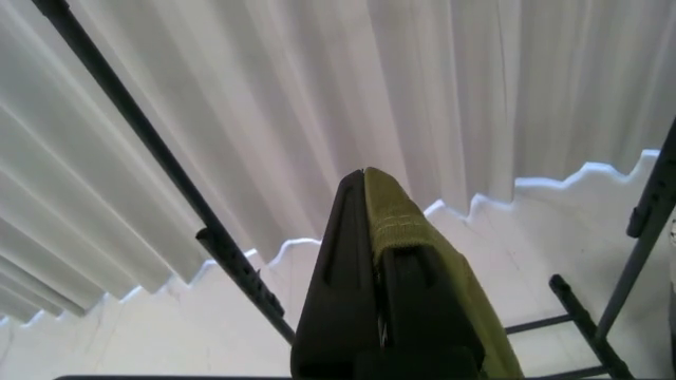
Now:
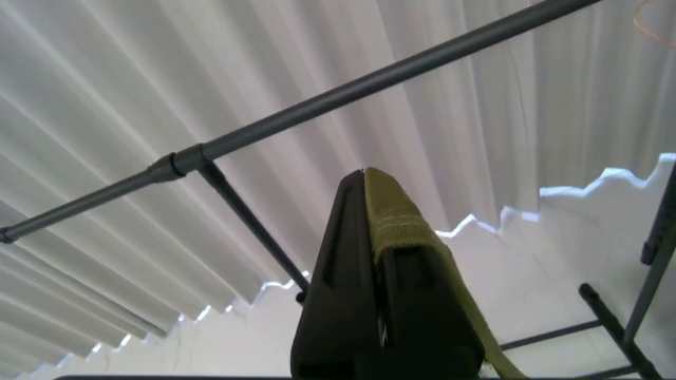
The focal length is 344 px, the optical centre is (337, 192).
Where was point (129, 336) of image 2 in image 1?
[42, 312]
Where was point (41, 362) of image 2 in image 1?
out of view
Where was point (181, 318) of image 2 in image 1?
[105, 296]
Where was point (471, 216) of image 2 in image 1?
[440, 202]
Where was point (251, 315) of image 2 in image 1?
[187, 294]
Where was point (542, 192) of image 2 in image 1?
[517, 182]
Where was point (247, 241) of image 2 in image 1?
[187, 206]
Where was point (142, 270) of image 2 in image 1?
[60, 231]
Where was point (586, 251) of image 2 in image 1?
[560, 243]
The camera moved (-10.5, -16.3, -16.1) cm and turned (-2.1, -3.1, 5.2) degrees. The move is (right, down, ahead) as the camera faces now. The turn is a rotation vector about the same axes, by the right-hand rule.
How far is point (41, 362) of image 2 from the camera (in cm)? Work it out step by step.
In image 1: out of view, so can't triangulate
Depth ≈ 188.1 cm
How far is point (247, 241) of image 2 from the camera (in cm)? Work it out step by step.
In image 1: (187, 206)
Lens distortion: small
Corrected for the turn = (187, 206) rotated by (2.1, 3.1, -5.2) degrees = (210, 206)
Parallax in x = 210 − 247 = -37 px
Pixels from centre = 210 − 337 = -127 px
Depth = (focal length × move right − pixels from centre × move ahead) ÷ parallax = (344 × (-10.5) − (-127) × (-16.1)) ÷ (-37) = (-3612 − 2044.7) ÷ (-37) = -5656.7 ÷ (-37) = 152.9 cm
